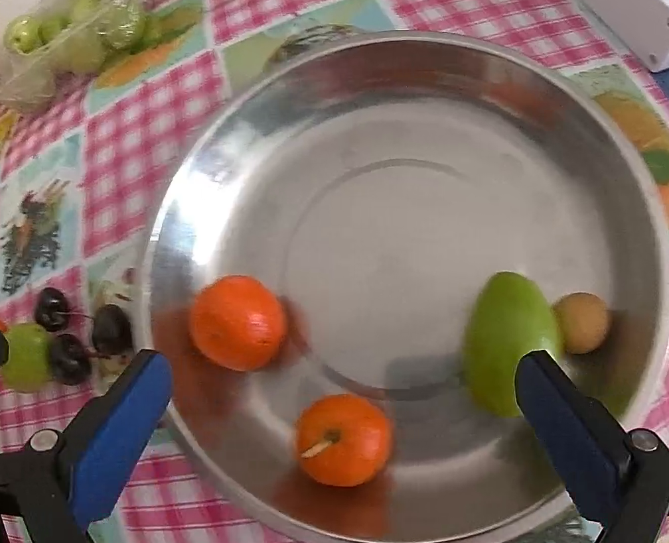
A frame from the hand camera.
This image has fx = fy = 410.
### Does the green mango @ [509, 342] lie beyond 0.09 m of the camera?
yes

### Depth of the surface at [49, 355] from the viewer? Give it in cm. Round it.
19 cm

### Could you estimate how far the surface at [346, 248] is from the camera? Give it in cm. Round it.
19 cm

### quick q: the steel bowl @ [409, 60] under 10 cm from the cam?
no

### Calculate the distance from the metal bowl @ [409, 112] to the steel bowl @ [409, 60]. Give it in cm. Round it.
3 cm

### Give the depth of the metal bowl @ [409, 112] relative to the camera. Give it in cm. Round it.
20 cm

